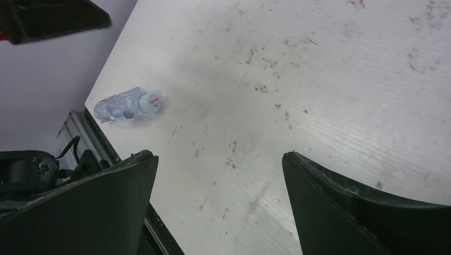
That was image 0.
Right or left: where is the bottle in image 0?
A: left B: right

A

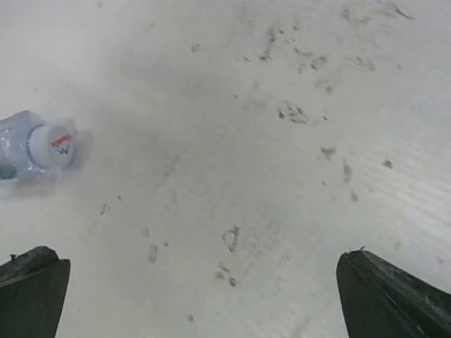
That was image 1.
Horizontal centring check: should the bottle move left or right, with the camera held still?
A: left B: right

B

